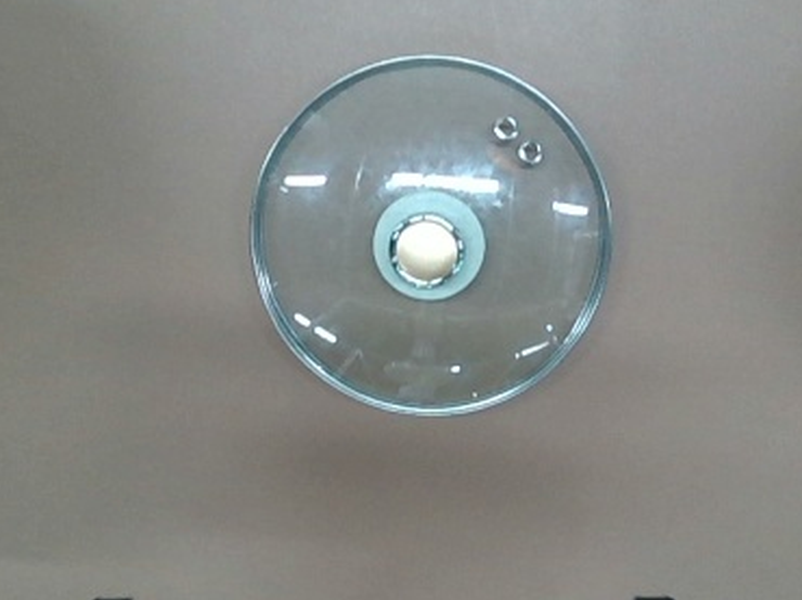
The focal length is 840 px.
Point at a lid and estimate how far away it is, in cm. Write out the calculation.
Pixel: (430, 224)
Endpoints: (252, 235), (610, 235)
Span in pixels = 610 - 252 = 358 px
Actual span ≈ 23.8 cm
Distance = focal length × actual span / span in pixels = 840 × 23.8 / 358 = 55.8 cm
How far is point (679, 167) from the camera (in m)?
0.549
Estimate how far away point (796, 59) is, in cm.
53.4
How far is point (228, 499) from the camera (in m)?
0.598
